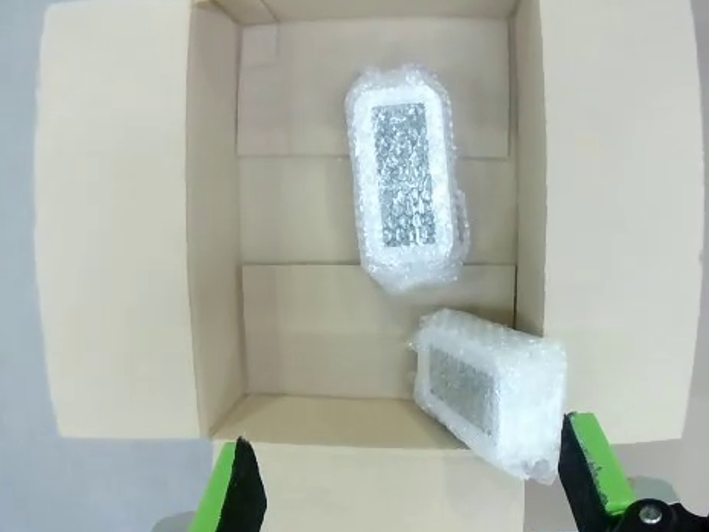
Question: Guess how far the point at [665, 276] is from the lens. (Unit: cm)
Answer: around 34.6cm

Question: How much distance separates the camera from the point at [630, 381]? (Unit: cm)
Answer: around 35.8cm

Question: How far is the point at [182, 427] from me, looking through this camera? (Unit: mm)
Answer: around 407mm

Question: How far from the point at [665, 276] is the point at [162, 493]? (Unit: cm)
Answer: around 110.0cm

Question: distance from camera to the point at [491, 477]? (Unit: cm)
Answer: around 38.0cm

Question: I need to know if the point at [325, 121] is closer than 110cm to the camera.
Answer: yep

